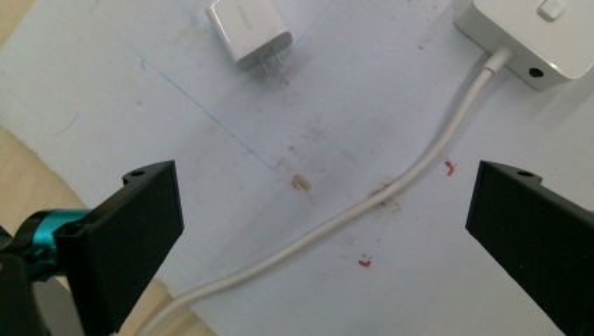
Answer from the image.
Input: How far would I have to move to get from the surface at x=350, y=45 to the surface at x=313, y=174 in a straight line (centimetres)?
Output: My estimate is 10.4 centimeters.
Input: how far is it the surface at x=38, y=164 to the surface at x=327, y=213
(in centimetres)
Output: Best guess: 25.6 centimeters.
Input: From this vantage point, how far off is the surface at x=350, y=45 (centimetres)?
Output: The surface at x=350, y=45 sits about 23.4 centimeters away.
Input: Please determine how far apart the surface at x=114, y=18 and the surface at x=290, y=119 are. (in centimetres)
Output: Roughly 17.7 centimeters.
